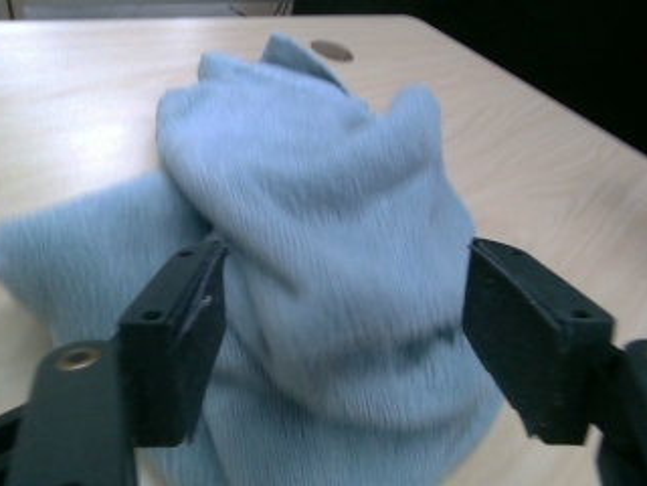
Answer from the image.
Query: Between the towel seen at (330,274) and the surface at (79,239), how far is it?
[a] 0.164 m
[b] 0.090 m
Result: [b] 0.090 m
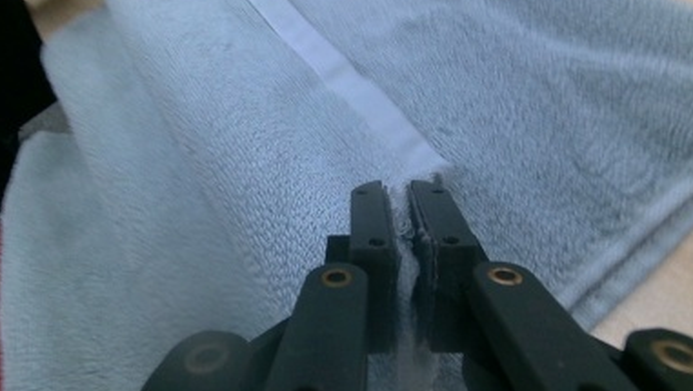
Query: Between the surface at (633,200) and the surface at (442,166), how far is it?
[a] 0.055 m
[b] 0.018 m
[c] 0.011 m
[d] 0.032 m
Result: [a] 0.055 m
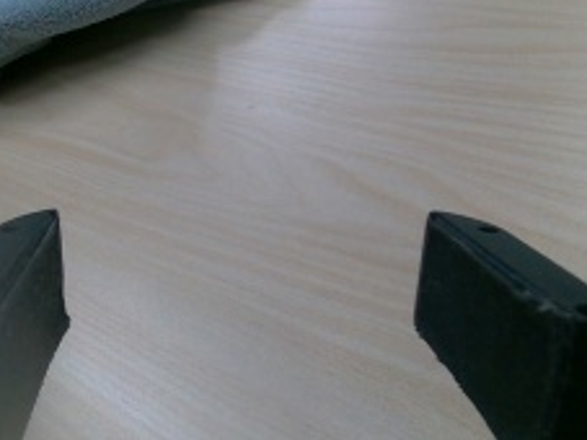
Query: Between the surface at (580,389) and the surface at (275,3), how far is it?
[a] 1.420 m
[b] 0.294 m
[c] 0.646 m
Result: [b] 0.294 m
